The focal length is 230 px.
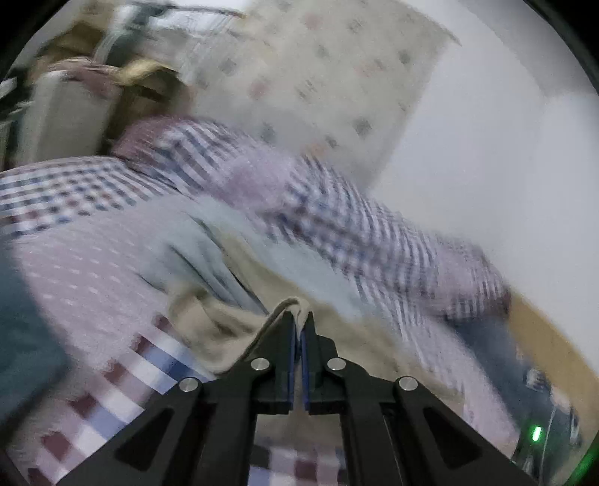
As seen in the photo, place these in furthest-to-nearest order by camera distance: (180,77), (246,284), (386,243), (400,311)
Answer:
(180,77) > (386,243) > (400,311) > (246,284)

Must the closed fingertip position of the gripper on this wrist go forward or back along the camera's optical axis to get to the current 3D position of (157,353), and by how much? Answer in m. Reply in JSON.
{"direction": "forward", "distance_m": 0.059}

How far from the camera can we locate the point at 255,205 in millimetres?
644

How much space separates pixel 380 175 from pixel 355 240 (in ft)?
1.934

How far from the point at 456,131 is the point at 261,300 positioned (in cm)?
143.5

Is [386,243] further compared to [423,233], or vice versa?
[423,233]

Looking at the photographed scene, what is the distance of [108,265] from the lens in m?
0.241

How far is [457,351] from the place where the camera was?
25.88 inches

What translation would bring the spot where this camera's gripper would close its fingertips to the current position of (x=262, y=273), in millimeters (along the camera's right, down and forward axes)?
(-47, -14, 201)

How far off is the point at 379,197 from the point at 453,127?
0.680 meters

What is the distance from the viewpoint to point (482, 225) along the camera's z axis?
1130 millimetres

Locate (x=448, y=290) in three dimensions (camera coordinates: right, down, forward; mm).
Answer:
(612, 126, 770)

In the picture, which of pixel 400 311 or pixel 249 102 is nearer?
pixel 400 311

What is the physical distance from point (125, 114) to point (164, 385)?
3.982ft

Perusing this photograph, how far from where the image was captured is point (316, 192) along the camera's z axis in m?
0.704

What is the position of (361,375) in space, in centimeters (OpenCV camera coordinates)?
(2.3, 4.0, 7.0)

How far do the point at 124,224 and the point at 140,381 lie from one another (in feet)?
0.999

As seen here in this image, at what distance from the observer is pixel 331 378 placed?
0.074m

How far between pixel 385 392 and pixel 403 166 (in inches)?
49.99

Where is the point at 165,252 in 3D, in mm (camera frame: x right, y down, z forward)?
(-174, -9, 275)

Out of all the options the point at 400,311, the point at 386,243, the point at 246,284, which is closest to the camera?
the point at 246,284

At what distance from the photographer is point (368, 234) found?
0.730 m

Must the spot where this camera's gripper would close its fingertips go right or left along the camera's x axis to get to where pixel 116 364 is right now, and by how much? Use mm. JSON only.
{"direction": "left", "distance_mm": 161}

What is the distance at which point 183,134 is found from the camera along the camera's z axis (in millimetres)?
587

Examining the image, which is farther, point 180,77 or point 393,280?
point 180,77

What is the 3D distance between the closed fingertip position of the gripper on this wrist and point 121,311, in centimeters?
21.0

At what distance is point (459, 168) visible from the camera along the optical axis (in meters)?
1.030
